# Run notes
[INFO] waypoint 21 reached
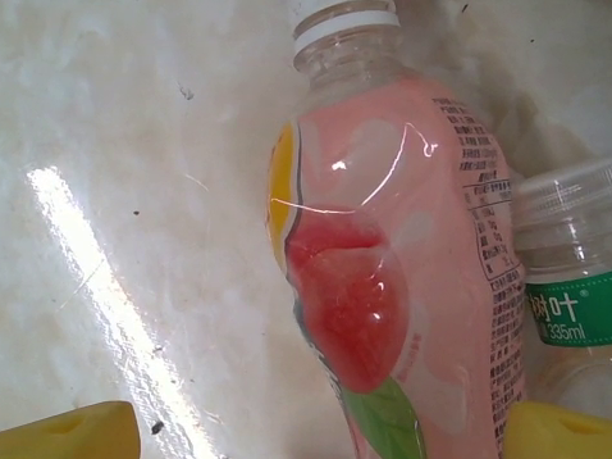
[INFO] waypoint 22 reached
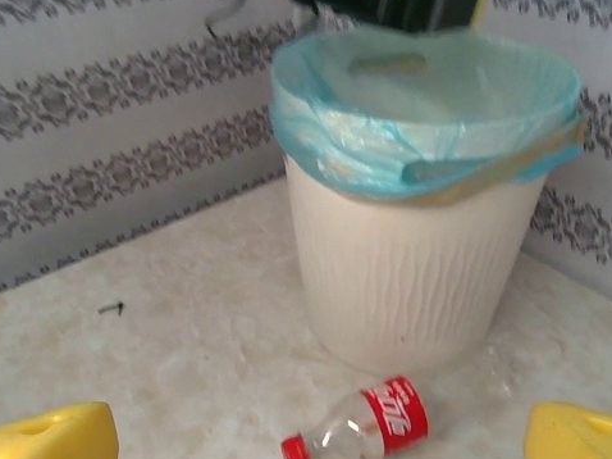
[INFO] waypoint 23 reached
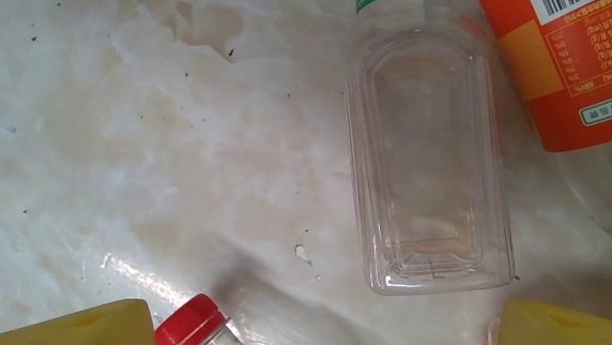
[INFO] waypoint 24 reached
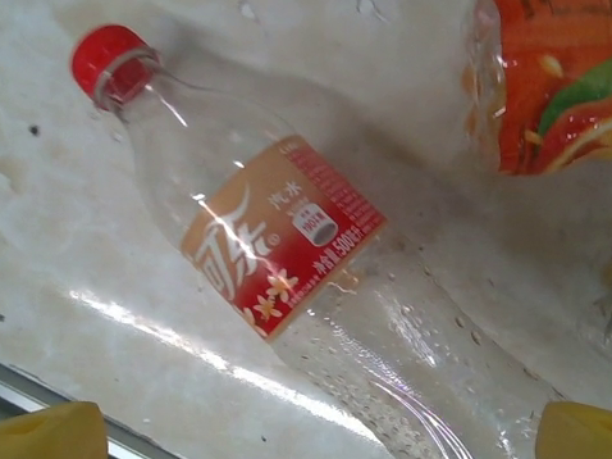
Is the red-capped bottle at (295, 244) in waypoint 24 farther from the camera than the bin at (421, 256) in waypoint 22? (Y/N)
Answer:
N
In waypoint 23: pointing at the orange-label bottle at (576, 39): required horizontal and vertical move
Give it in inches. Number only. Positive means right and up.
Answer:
[+3.5, +1.9]
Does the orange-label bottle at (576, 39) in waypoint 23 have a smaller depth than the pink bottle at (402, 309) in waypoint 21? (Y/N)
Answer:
N
